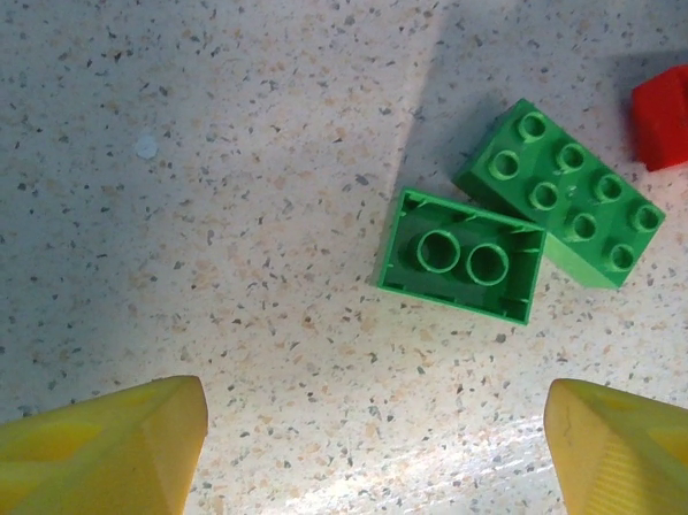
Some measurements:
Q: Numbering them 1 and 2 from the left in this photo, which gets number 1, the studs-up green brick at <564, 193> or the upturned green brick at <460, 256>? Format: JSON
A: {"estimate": "the upturned green brick"}
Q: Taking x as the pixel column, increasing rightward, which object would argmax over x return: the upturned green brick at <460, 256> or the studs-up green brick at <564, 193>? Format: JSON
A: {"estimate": "the studs-up green brick"}
